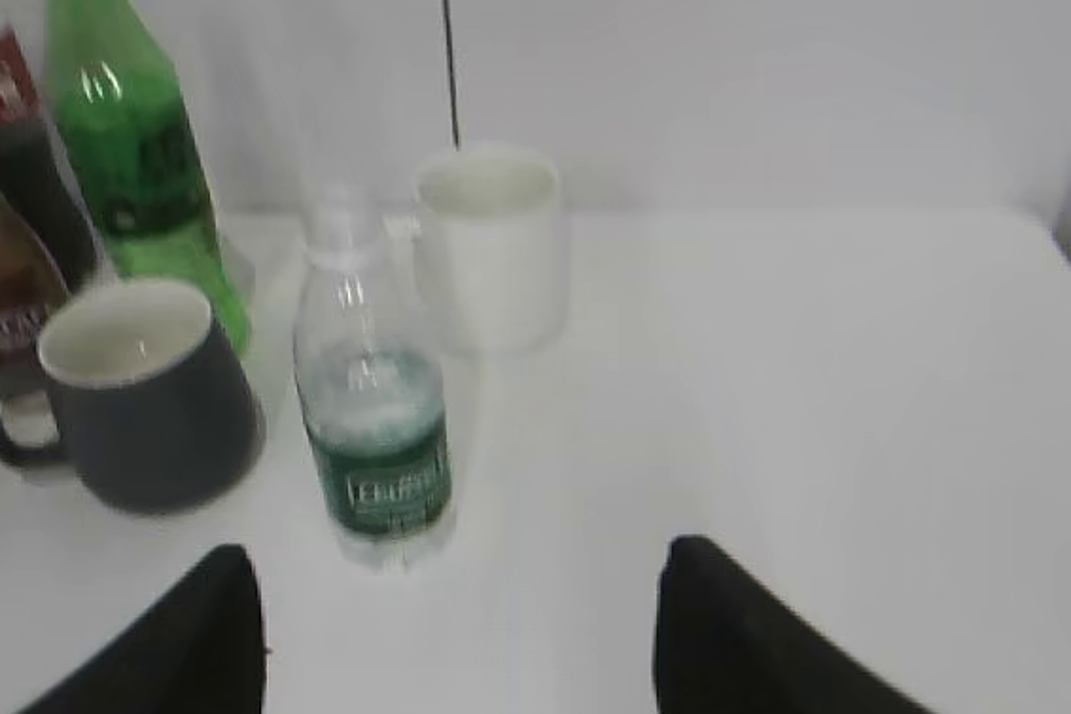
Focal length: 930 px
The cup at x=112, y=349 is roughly 11.9 cm across.
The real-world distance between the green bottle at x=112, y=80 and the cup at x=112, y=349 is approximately 12.2 cm.
